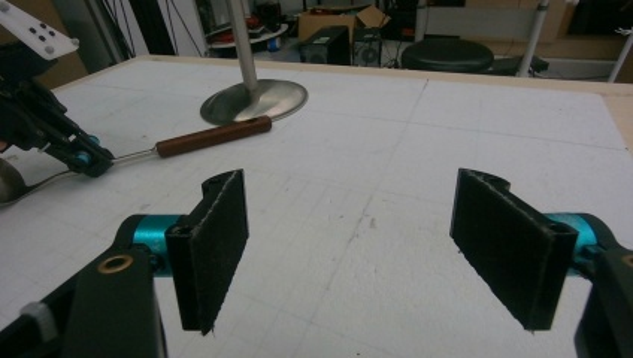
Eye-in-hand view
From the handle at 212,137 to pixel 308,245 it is 0.19 m.
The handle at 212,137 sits 0.36 m from the camera.
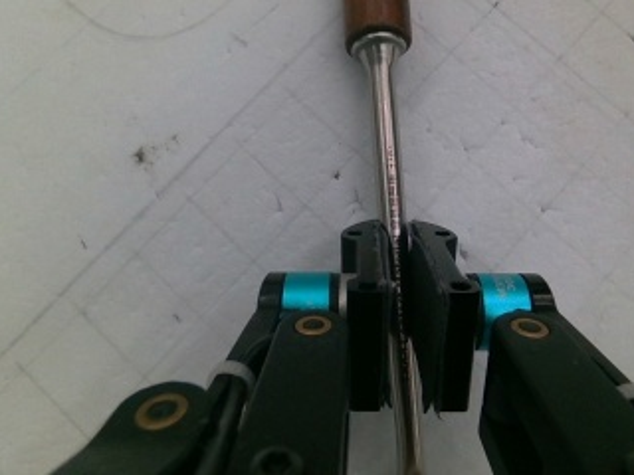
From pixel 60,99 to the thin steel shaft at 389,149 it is 0.09 m.
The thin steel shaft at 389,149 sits 0.10 m from the camera.
